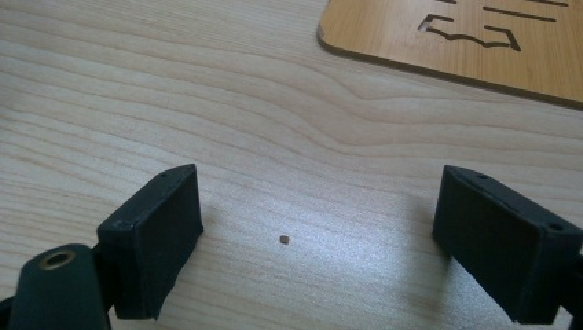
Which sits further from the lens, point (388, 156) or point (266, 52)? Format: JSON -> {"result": "point (266, 52)"}
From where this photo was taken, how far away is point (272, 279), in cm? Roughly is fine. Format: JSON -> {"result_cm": 9}
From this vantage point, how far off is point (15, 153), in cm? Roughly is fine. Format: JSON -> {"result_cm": 12}
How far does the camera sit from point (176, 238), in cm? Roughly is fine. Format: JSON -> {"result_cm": 7}
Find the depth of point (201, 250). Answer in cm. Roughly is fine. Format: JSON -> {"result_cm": 10}
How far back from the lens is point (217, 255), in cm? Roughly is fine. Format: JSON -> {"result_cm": 10}
